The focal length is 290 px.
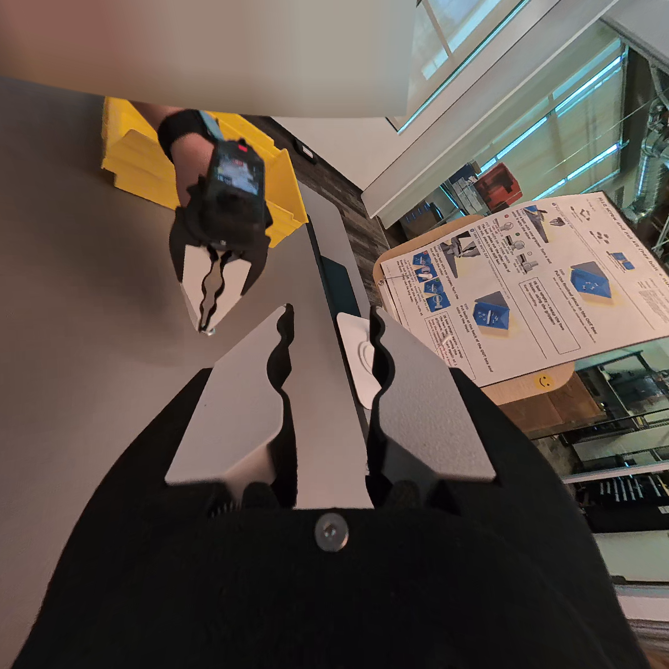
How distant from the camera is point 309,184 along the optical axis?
2.68 m

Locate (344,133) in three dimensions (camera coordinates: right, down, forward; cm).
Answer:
(10.9, -207.9, 293.4)

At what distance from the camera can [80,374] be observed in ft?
0.94

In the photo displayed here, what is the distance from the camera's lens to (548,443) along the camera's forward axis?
4.56m

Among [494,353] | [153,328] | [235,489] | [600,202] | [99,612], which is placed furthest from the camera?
[600,202]

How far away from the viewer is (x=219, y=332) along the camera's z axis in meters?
0.42

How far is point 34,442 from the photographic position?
9.61 inches

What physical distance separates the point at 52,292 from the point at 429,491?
1.307ft

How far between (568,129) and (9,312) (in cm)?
546.7

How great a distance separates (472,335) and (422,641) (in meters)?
0.49

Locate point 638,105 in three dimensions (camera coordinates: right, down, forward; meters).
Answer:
(3.668, -2.771, 3.420)

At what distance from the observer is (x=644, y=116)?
11.623 feet

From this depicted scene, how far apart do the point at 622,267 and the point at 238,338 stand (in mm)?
614

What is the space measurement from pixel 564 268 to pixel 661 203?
6.11 meters

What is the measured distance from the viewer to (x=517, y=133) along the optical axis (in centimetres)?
355.6

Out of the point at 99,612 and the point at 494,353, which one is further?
the point at 494,353

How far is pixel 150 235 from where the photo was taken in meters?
0.41

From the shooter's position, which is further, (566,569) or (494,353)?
(494,353)

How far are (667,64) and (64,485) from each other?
3768mm

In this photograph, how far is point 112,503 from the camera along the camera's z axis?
2.30 inches

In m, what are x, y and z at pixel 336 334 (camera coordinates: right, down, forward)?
(0.005, -0.002, 0.622)

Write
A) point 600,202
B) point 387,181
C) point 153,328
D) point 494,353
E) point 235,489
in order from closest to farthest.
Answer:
point 235,489 < point 153,328 < point 494,353 < point 600,202 < point 387,181

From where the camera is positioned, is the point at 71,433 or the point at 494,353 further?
the point at 494,353
